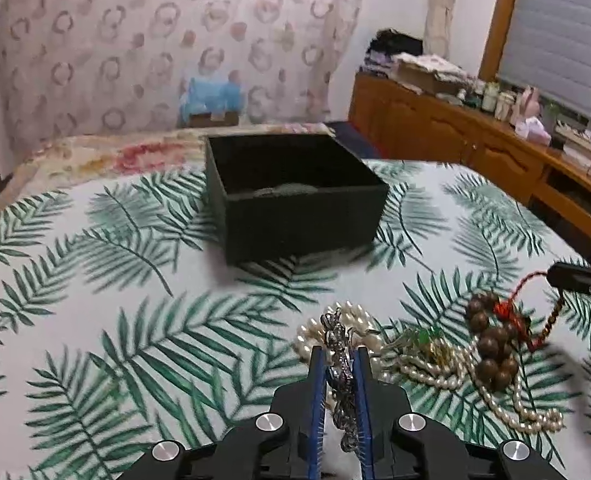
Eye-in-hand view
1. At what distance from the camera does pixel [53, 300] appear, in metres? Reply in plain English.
Seen from the camera, pixel [53, 300] lies at a depth of 0.19 m.
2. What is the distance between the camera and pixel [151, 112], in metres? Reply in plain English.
In this image, the depth of pixel [151, 112] is roughly 1.84 m.
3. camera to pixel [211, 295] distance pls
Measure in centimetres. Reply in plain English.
Pixel [211, 295] sits 22 cm from the camera.
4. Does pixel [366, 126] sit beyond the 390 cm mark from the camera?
nope
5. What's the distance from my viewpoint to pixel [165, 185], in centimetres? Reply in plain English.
Relative to the camera, pixel [165, 185] sits at a depth of 33 cm.
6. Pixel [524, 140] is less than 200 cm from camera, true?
yep
